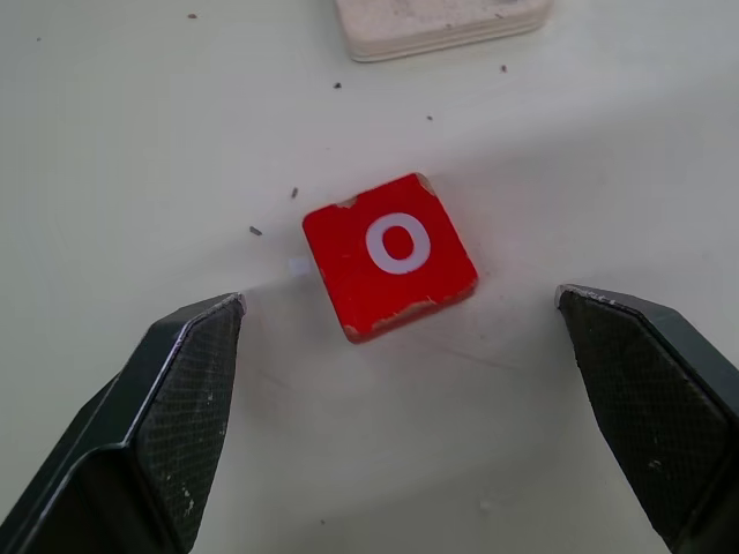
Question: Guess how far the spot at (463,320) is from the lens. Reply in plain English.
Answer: 10.1 cm or so.

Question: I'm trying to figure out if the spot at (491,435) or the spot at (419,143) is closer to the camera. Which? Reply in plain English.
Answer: the spot at (491,435)

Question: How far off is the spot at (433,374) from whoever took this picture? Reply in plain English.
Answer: Roughly 9.8 cm.

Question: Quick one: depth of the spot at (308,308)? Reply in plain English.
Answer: I'd estimate 10.5 cm.

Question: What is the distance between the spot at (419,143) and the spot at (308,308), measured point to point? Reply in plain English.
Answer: 5.0 cm

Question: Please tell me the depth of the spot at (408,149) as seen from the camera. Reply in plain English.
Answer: Close to 11.5 cm.

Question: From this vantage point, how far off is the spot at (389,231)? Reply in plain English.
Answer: It's about 10.0 cm away.

